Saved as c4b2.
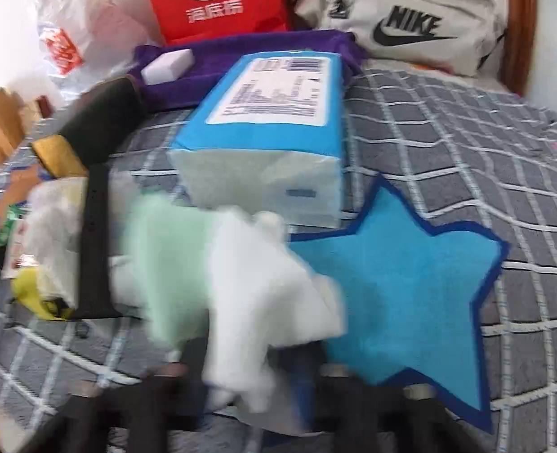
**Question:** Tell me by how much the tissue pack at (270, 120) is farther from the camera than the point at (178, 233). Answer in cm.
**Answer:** 3.1 centimetres

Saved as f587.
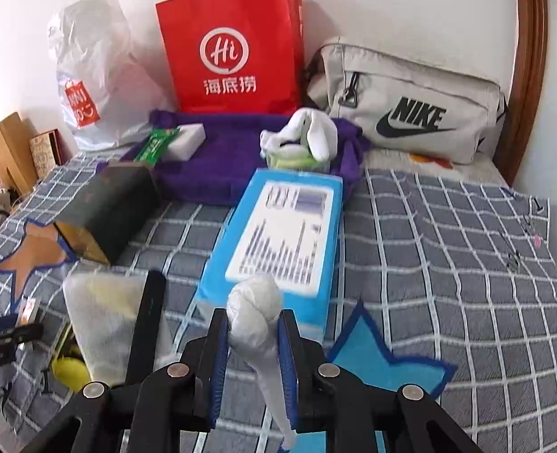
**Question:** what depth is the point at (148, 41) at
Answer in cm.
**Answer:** 47.0 centimetres

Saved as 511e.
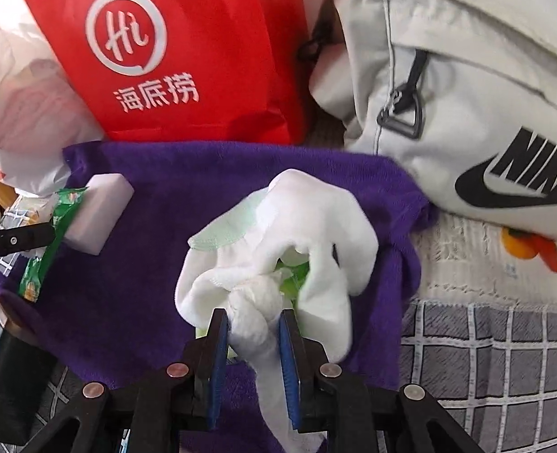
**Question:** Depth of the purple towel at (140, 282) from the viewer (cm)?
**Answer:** 19.3 centimetres

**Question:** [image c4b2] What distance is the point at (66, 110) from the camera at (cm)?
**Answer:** 21.8 centimetres

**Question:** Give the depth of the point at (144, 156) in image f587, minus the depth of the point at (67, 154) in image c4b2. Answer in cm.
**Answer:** 17.3 centimetres

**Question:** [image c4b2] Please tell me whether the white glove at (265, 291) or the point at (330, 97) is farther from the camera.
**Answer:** the point at (330, 97)

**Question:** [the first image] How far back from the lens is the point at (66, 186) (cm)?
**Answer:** 16.2 centimetres

